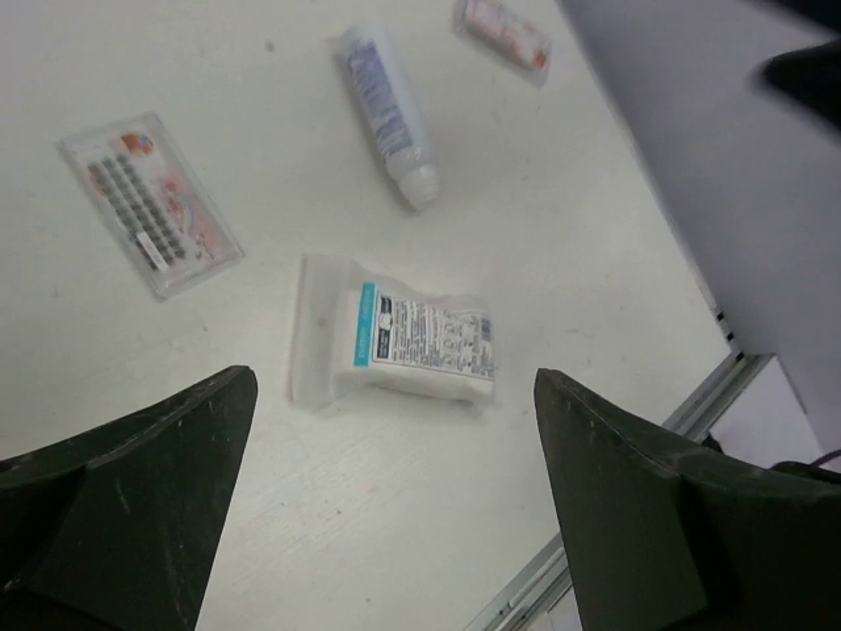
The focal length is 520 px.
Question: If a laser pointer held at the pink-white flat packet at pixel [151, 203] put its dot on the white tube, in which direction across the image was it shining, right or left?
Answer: Right

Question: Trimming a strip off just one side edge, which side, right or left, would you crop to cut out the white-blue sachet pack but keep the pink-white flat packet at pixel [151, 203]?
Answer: Right

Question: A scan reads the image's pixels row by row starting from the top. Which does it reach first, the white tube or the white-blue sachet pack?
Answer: The white tube

